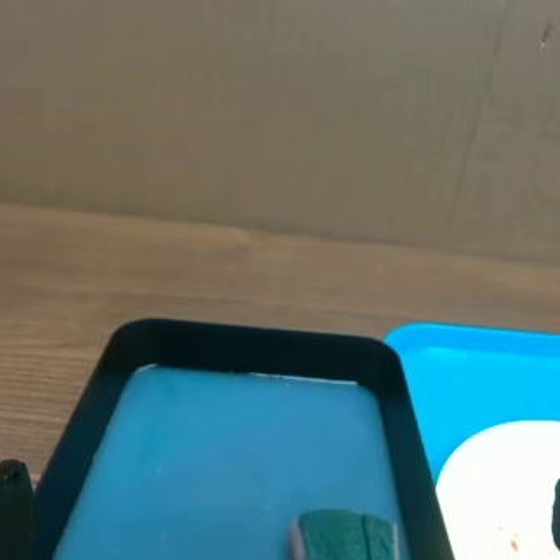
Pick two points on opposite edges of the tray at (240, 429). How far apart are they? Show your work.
Actual size ≈ 19.1 cm
Edges: (52, 459), (424, 459)
Size in pixels = 424 - 52 = 372 px
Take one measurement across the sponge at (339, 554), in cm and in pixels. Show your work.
Actual size ≈ 4.8 cm
Edges: (293, 554), (397, 554)
Size in pixels = 397 - 293 = 104 px
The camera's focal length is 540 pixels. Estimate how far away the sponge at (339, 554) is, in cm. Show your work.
Depth = focal length · actual size / size in pixels = 540 · 4.8 / 104 = 24.9 cm
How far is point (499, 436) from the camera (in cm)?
32.3
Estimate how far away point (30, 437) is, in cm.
31.7
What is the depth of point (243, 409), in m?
0.349
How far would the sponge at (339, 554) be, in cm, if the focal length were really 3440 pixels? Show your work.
Depth = focal length · actual size / size in pixels = 3440 · 4.8 / 104 = 158.8 cm
